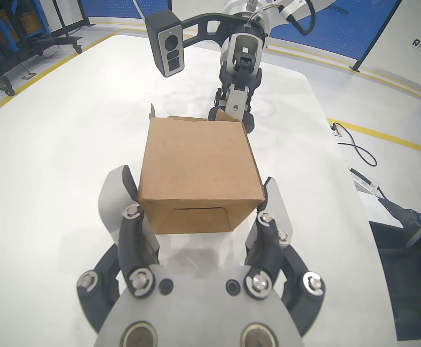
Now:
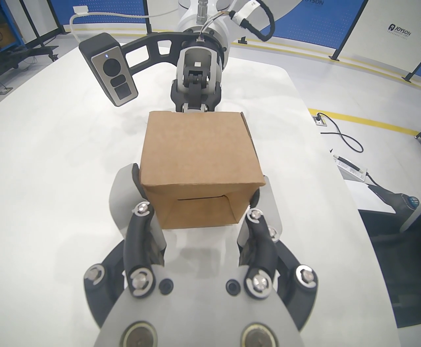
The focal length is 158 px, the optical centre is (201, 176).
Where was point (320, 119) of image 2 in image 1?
[335, 128]
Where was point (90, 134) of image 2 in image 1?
[119, 120]
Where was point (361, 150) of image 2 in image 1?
[374, 164]
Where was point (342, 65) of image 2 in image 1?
[362, 76]
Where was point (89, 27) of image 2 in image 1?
[112, 21]
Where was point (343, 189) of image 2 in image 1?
[353, 193]
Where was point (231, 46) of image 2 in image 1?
hidden
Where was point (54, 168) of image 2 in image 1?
[86, 146]
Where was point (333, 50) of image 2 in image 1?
[354, 60]
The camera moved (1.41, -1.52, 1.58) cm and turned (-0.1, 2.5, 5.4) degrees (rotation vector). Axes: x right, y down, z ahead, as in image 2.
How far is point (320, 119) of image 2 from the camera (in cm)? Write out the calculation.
In image 1: (335, 128)
Lens distortion: too large to triangulate
Depth by eye ≈ 134.4 cm
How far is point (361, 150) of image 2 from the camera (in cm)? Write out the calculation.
In image 1: (374, 164)
Lens distortion: too large to triangulate
Depth by eye ≈ 115.4 cm
